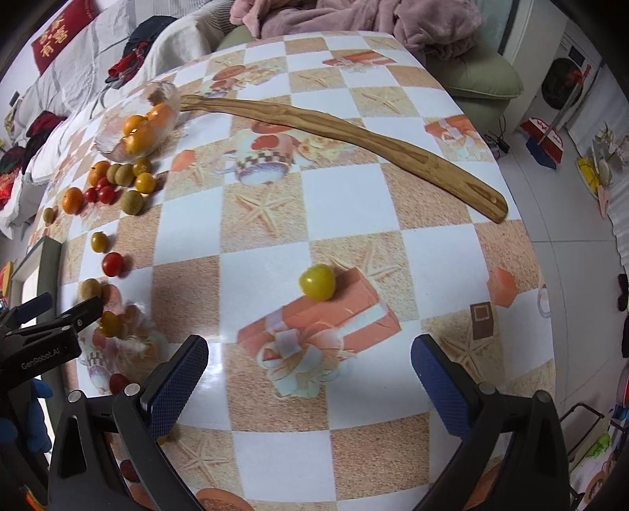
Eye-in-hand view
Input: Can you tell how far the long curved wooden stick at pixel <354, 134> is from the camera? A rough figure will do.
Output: 183 mm
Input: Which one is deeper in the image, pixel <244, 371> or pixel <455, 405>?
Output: pixel <244, 371>
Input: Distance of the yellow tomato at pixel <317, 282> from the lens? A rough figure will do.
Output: 141 mm
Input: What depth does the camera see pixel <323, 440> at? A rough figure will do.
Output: 127 mm
